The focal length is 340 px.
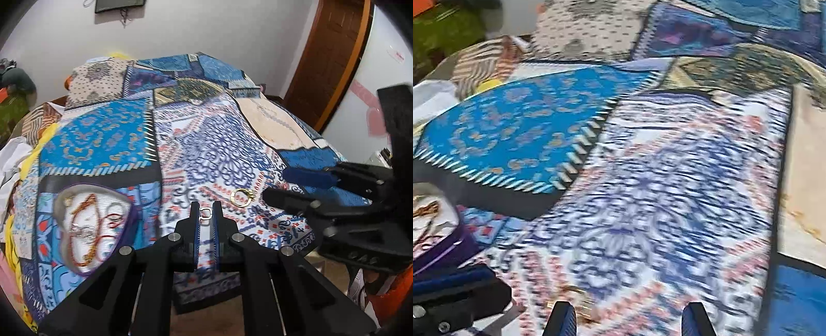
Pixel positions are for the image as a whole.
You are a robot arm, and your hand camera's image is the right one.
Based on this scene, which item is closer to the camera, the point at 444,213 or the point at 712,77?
the point at 444,213

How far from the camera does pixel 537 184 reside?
28.0 centimetres

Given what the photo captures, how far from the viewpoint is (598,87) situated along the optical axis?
0.411 meters

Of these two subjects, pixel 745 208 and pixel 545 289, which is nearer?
pixel 545 289

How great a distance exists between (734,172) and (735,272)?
71mm

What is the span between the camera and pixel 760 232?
16.9cm

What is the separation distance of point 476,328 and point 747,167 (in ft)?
0.589

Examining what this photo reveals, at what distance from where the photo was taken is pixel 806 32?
55.7 centimetres

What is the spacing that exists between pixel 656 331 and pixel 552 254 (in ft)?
0.224

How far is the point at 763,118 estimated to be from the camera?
0.233 meters

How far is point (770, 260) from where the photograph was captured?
15.0 centimetres

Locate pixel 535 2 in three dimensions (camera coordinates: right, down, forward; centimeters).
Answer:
(-41.0, -84.5, 154.3)

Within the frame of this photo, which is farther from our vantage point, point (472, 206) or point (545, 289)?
point (472, 206)

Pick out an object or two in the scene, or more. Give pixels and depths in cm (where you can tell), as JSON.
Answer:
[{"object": "gold ring", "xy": [584, 299]}, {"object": "box", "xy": [419, 223], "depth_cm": 23.7}]

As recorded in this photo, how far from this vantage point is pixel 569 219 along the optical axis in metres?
0.185

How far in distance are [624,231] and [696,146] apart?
2.94 inches

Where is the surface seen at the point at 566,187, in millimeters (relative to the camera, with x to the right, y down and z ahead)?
(-42, 15, 271)

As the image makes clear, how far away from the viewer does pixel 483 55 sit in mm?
1036
